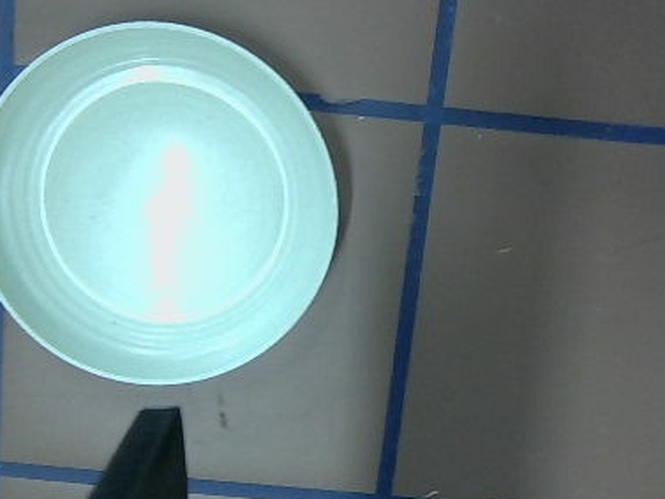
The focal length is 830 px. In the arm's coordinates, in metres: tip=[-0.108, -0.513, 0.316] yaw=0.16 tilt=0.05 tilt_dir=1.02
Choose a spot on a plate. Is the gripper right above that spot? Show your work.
Plate: at (154, 182)
Spot straight below the gripper: (385, 198)
Gap right in the image ≈ -0.129 m
Gap up in the image ≈ 0.013 m
Image right, in the arm's axes = (cos(yaw), sin(yaw)) = (cos(0.16), sin(0.16)) = (0.987, 0.159)
Image up, in the arm's axes = (-sin(yaw), cos(yaw)) = (-0.159, 0.987)
Move = gap right * image right + gap up * image up = -0.129 * (0.987, 0.159) + 0.013 * (-0.159, 0.987) = (-0.129, -0.008) m
Target = tip + move = (-0.108, -0.513) + (-0.129, -0.008) = (-0.237, -0.521) m
Distance to move = sqrt((-0.129)^2 + (-0.008)^2) = 0.129 m
Lined up (within 0.02 m)? 0.129 >= 0.02, so no
